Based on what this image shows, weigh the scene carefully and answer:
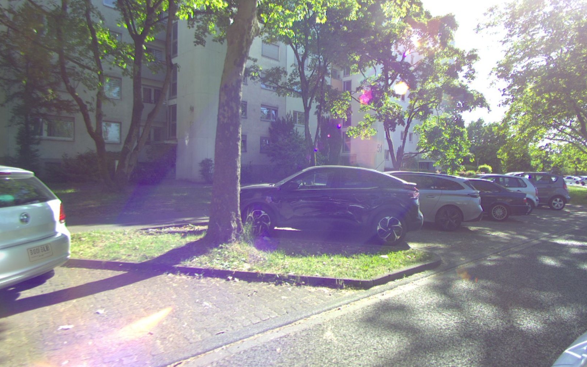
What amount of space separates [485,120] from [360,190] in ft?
269

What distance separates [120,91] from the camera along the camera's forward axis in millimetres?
22873

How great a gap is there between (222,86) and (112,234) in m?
3.52

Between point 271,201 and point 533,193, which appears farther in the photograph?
point 533,193

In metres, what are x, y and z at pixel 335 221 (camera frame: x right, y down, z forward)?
(0.85, 0.74, 7.32)

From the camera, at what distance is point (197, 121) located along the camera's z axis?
22.7 metres

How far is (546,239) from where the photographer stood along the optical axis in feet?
28.5

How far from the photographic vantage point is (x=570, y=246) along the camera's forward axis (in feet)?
25.6

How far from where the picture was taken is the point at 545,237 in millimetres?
9019

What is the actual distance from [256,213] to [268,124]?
1006 inches

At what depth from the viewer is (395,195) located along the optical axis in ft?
23.6

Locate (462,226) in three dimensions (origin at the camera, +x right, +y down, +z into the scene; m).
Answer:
(4.60, 1.13, 9.87)

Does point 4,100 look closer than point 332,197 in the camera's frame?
No

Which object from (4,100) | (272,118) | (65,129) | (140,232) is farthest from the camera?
(272,118)

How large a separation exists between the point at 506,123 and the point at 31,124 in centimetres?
5002

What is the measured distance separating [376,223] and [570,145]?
50.0 meters

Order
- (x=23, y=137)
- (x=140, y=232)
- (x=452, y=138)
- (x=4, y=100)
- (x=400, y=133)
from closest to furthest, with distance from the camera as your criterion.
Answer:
(x=140, y=232)
(x=4, y=100)
(x=23, y=137)
(x=452, y=138)
(x=400, y=133)

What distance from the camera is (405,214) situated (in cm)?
740

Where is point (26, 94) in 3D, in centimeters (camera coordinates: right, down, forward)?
(-1239, -397, 1637)

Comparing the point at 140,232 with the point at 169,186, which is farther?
the point at 169,186

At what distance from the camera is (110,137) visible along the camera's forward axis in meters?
22.9

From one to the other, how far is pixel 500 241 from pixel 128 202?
34.2ft

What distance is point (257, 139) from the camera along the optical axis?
31332 millimetres
